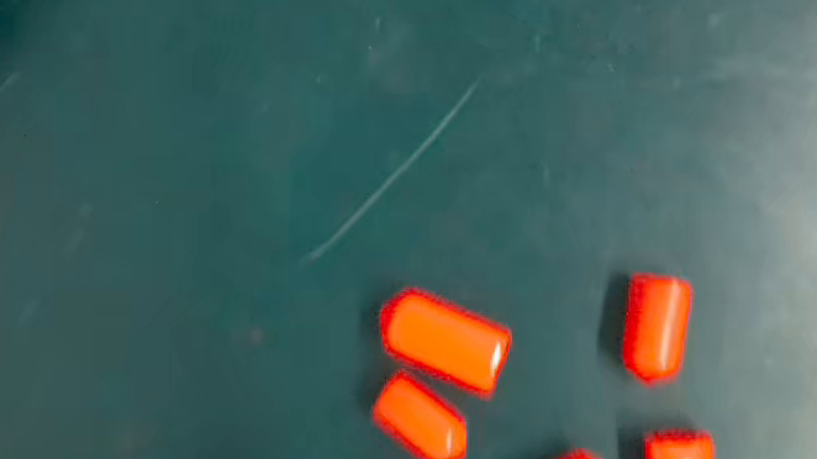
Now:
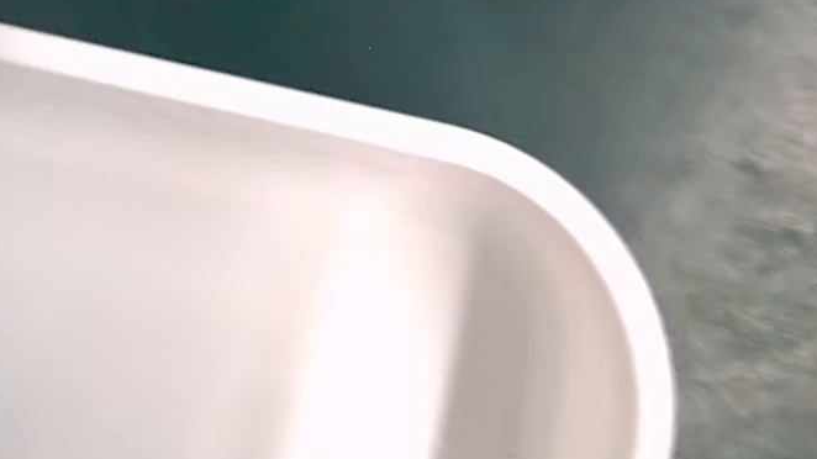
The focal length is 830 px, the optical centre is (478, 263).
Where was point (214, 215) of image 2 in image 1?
out of view
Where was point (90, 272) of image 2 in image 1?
out of view
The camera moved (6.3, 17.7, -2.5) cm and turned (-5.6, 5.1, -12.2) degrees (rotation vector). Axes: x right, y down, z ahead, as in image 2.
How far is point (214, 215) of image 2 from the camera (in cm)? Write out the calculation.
Match in image 1: out of view, so can't triangulate
Estimated depth ≈ 20.0 cm
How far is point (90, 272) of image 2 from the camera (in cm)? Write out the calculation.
Match in image 1: out of view, so can't triangulate
Estimated depth ≈ 19.9 cm
